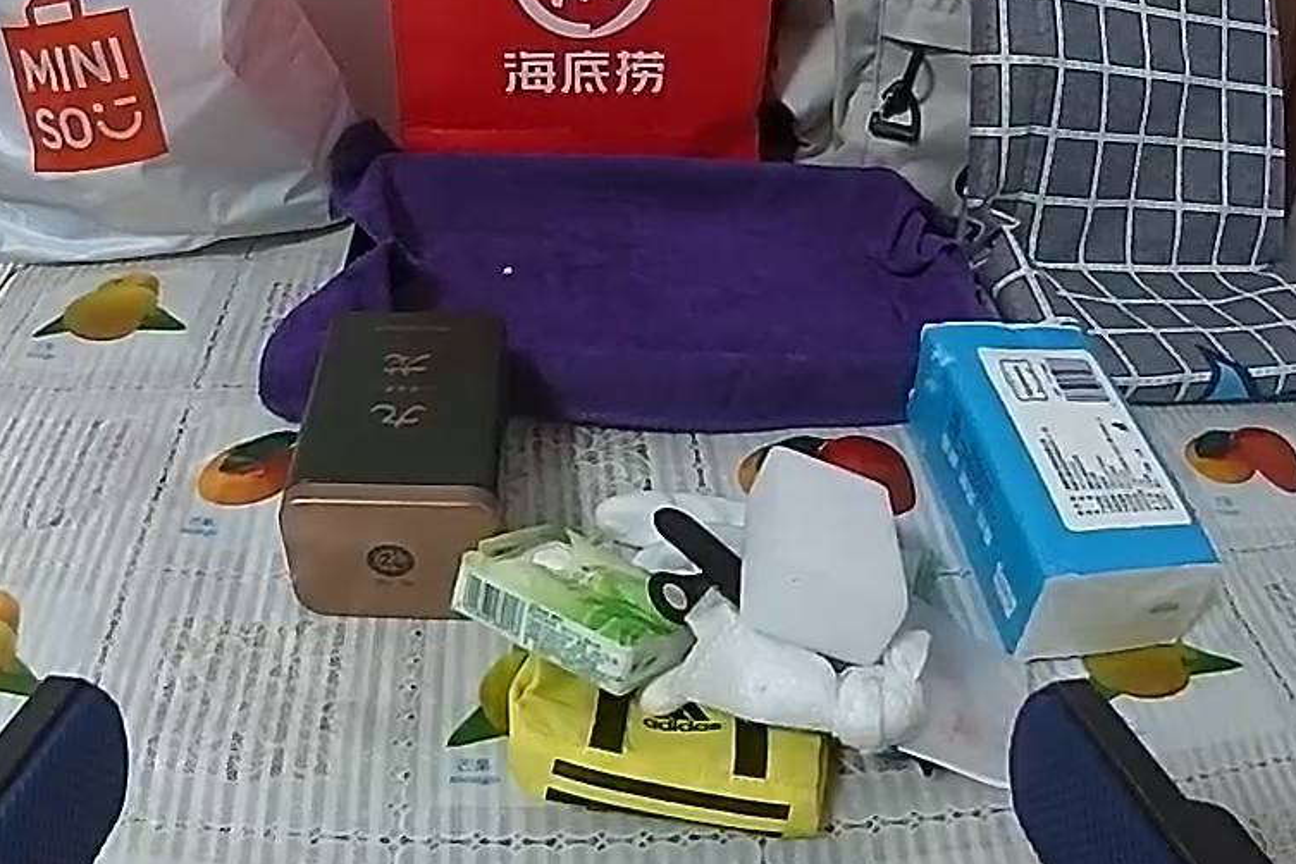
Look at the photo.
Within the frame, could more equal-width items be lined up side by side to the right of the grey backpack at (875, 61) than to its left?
no
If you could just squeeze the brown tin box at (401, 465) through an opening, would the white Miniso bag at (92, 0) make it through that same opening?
no
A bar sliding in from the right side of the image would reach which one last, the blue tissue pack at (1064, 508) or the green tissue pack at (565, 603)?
the green tissue pack
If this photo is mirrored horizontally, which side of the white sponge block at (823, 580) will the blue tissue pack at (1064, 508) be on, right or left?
left
